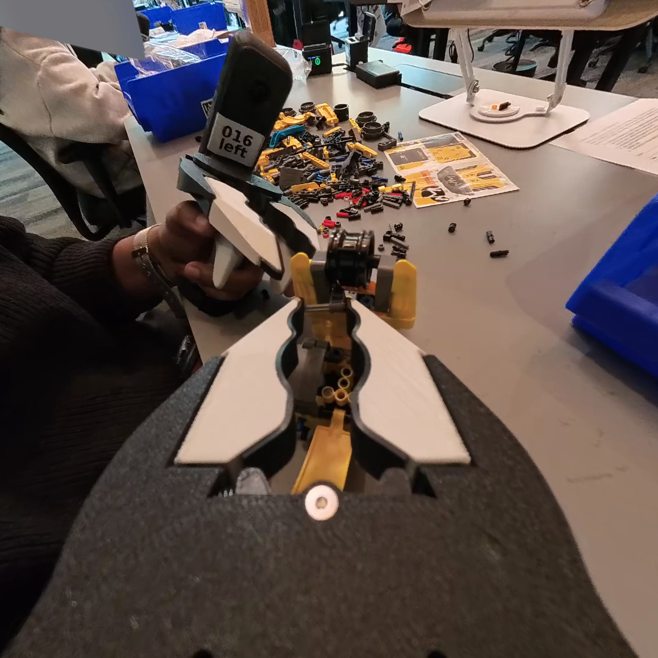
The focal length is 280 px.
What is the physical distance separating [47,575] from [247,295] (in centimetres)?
24.8

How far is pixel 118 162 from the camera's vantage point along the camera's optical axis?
0.984 meters

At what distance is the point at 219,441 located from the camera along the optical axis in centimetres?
6.7

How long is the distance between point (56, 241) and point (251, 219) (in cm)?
29.8

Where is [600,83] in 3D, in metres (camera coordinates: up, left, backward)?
(1.277, -1.412, -1.436)

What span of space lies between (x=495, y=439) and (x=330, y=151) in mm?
506

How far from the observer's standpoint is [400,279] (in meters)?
0.139

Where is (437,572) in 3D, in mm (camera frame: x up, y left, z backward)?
(-39, -17, -44)

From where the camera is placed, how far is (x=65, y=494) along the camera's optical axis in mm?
210

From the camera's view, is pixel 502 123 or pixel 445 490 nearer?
pixel 445 490

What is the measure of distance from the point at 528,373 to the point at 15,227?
0.491 m

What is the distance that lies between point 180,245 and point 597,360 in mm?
344

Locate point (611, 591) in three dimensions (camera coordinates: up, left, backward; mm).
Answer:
(-131, -141, -138)

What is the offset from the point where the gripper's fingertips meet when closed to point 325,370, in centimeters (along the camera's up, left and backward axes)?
(-4.0, 0.2, -1.7)

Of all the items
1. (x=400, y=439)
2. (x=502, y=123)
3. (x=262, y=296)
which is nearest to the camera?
(x=400, y=439)

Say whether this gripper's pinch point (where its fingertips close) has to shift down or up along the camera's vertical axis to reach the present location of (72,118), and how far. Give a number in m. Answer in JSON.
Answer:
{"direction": "up", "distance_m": 0.578}

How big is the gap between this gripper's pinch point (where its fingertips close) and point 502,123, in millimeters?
511

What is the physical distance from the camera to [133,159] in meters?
1.016

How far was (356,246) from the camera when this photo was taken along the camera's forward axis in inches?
5.32

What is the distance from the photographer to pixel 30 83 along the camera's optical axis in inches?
28.51

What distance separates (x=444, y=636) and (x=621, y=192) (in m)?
0.467

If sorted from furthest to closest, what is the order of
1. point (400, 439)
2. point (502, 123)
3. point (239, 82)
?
point (502, 123)
point (239, 82)
point (400, 439)

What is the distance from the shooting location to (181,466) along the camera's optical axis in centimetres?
6.2

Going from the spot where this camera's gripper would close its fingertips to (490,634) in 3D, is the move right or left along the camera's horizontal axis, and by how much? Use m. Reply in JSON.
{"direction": "right", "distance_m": 0.022}

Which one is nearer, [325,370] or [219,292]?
[325,370]

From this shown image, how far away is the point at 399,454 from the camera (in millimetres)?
65

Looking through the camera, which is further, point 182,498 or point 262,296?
point 262,296
